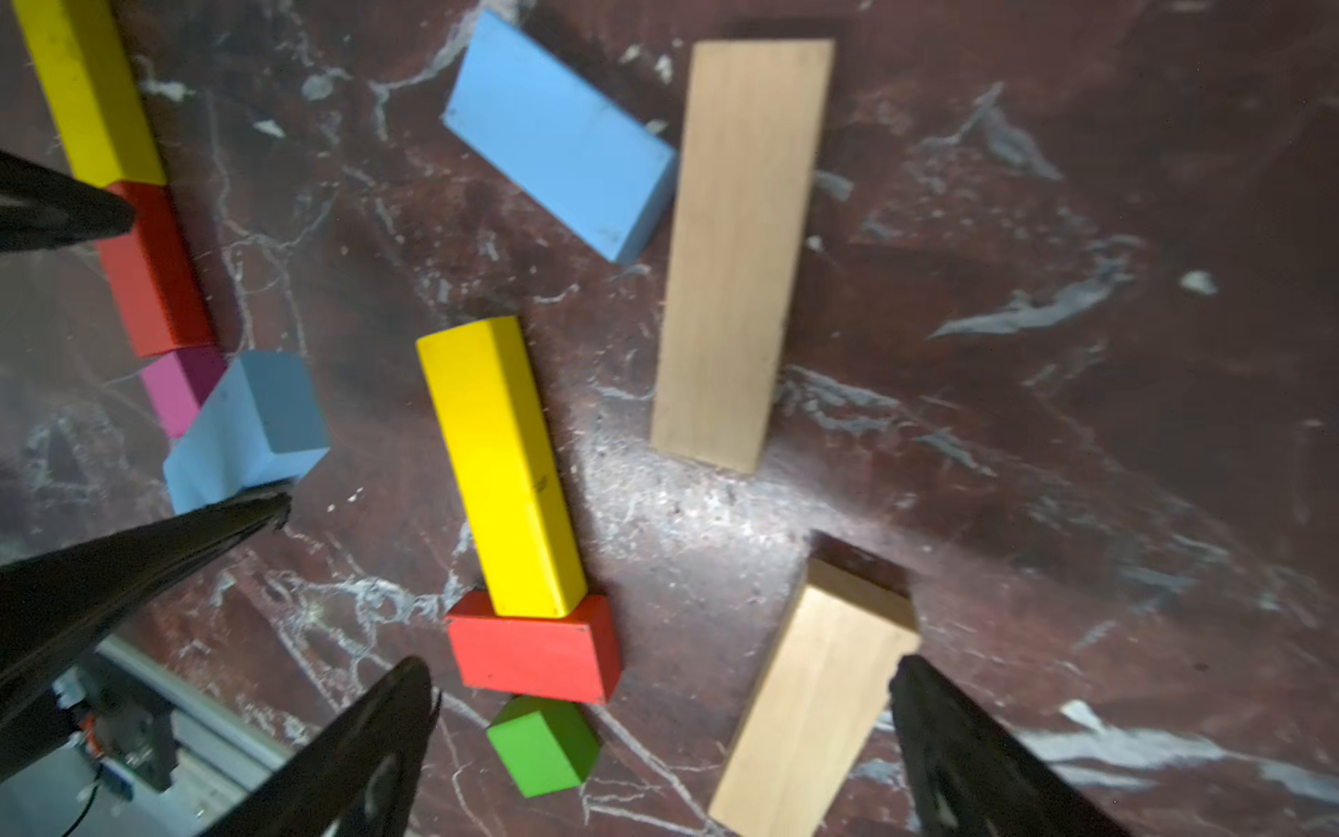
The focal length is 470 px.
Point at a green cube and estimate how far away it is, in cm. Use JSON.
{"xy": [541, 736], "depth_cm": 16.9}
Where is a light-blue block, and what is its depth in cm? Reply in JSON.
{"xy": [597, 169], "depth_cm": 11.5}
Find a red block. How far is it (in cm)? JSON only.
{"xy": [546, 658], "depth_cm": 16.0}
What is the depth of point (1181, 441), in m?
0.102
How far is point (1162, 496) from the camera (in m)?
0.105
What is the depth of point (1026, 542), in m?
0.116
